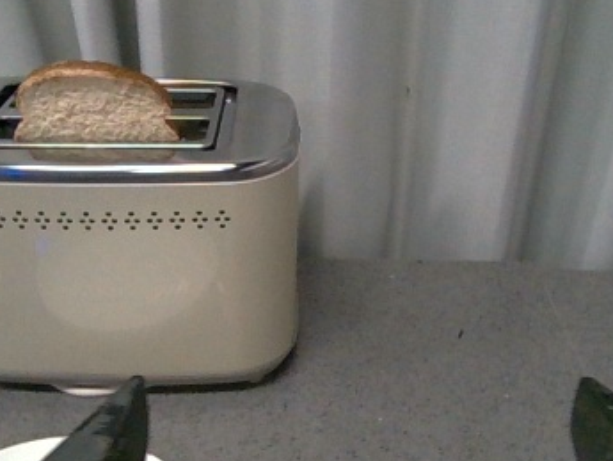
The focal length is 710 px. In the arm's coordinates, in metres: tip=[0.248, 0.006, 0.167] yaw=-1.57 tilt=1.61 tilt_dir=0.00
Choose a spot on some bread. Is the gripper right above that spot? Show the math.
Bread: at (71, 102)
Going straight down, the gripper lands: below the image
Offset right in the image ≈ -0.141 m
Offset up in the image ≈ 0.338 m
Image right, in the arm's axes = (cos(yaw), sin(yaw)) = (cos(-1.57), sin(-1.57)) = (0.001, -1.000)
Image up, in the arm's axes = (-sin(yaw), cos(yaw)) = (1.000, 0.001)
Move = offset right * image right + offset up * image up = -0.141 * (0.001, -1.000) + 0.338 * (1.000, 0.001) = (0.338, 0.141) m
Goal = tip + move = (0.248, 0.006) + (0.338, 0.141) = (0.586, 0.147) m
Distance to move = sqrt(0.338^2 + 0.141^2) = 0.366 m
Lined up (within 0.02 m)? 0.366 >= 0.02, so no
